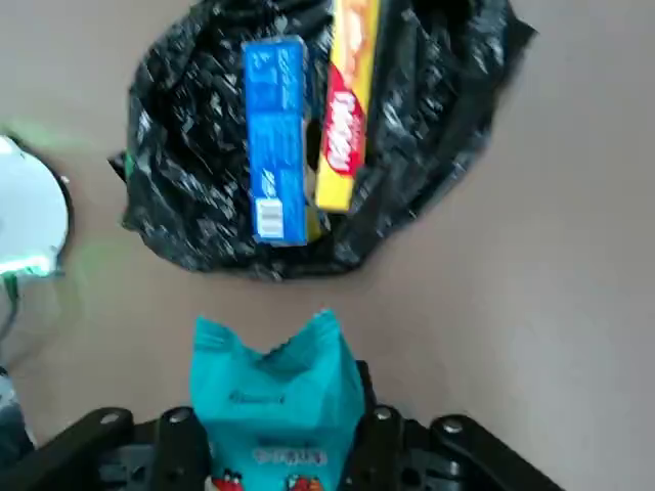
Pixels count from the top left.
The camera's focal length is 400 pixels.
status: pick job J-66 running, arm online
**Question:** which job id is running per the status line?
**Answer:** J-66

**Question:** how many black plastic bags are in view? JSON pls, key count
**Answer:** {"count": 1}

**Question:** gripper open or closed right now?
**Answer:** Partly open, around a packet

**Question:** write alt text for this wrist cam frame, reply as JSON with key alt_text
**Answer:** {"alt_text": "A robot gripper with a teal packet at its jaws, near a black plastic bag with a blue pack and a yellow and red pack on it"}

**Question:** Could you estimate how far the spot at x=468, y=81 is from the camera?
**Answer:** 11.3 in

